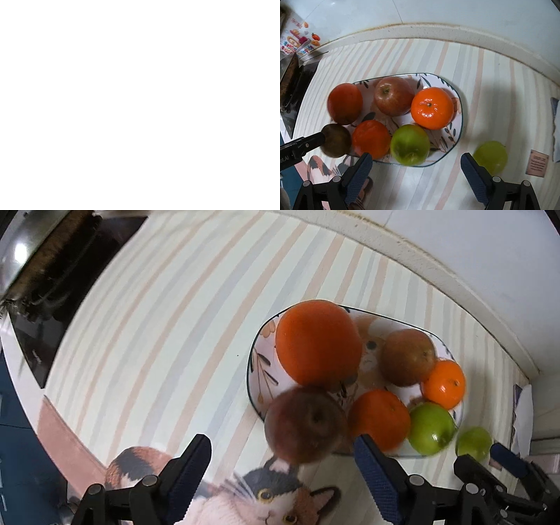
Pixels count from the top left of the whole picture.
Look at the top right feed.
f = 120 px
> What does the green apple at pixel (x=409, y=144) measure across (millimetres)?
51 mm
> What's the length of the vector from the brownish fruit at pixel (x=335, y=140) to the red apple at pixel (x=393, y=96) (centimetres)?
12.1 cm
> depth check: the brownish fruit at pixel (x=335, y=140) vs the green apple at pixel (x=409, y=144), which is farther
the brownish fruit
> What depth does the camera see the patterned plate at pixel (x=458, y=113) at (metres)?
0.173 m
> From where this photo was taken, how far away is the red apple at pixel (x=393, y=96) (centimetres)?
16.1 cm
